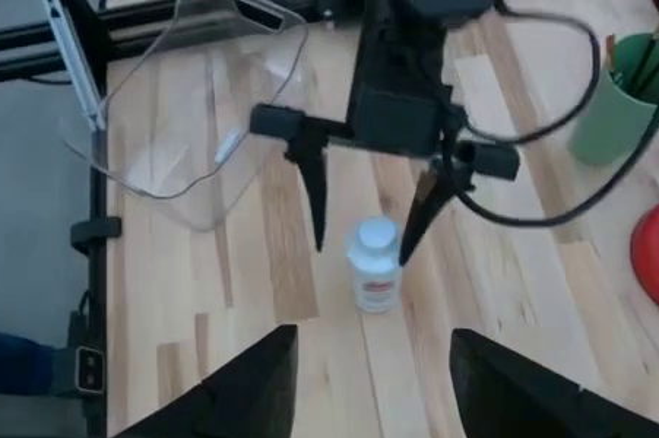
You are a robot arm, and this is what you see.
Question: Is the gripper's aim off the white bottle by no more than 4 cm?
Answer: No.

